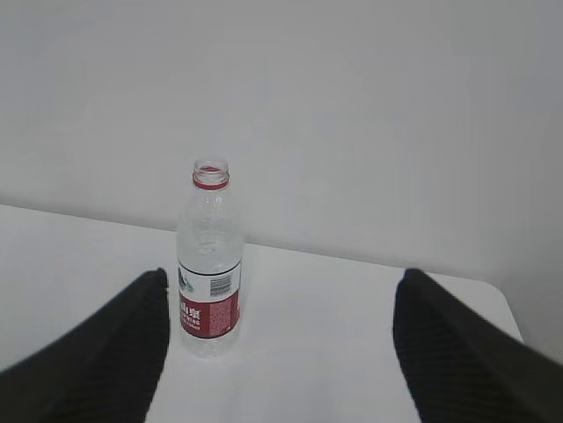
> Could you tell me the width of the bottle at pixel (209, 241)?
5.9 centimetres
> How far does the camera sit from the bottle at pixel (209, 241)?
38.9 centimetres
